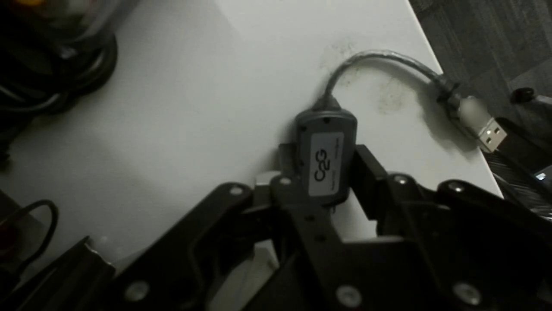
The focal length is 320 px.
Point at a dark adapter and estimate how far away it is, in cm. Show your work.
Position in the image: (324, 123)
Edges: (325, 205), (326, 96)
Apparent size = √((326 − 325)² + (205 − 96)²) = 109 px
Real size ≈ 5.6 cm
Depth = focal length × real size / apparent size = 320 × 5.6 / 109 = 16.4 cm
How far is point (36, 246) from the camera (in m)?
0.19
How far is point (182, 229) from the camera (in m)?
0.10
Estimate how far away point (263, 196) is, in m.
0.12
